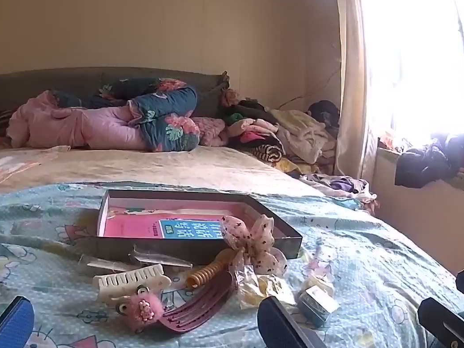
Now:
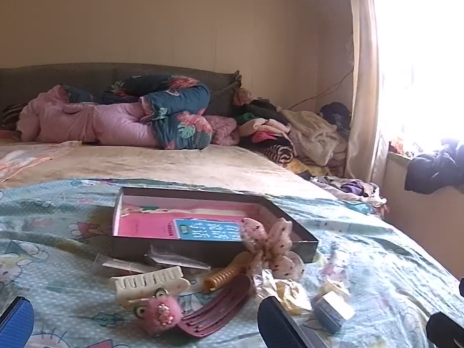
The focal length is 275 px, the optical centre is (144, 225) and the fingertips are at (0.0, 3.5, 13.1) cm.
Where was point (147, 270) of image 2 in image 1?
[129, 268]
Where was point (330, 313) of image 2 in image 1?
[314, 307]
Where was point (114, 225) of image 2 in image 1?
[99, 227]
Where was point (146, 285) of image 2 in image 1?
[128, 282]
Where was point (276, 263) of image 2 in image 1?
[258, 259]
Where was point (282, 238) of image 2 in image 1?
[264, 235]
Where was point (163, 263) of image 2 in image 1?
[146, 262]
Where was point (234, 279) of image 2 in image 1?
[216, 276]
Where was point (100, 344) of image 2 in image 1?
[84, 340]
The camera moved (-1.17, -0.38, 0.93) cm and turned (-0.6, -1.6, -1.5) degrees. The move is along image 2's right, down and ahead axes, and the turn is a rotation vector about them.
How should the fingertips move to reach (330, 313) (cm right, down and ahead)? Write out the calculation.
Same point in image 1: (314, 307)
Lens distortion: too large to triangulate
Estimated depth ≈ 23.7 cm
Right of the camera ≈ 20.4 cm
Down from the camera ≈ 9.6 cm
Offset = (right, down, depth) - fingertips = (20.4, 9.6, 23.7) - (0.0, 3.5, 13.1) = (20.4, 6.1, 10.6) cm
Between the fingers? no
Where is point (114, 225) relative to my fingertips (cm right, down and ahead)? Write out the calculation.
Same point in image 1: (99, 227)
Lens distortion: small
Corrected for the turn = (99, 227) rotated by (0.6, 1.6, 1.5) degrees = (107, 223)
Shift in x = 107 - 114 = -7 px, too small to triangulate
Estimated depth ≈ 37.7 cm
Right of the camera = (x - centre x) · depth / focal length = (114 - 144) · 37.7 / 275 = -4.1 cm
Down from the camera = (y - centre y) · depth / focal length = (225 - 225) · 37.7 / 275 = 0.0 cm
Offset = (right, down, depth) - fingertips = (-4.1, 0.0, 37.7) - (0.0, 3.5, 13.1) = (-4.1, -3.5, 24.6) cm
Between the fingers? no
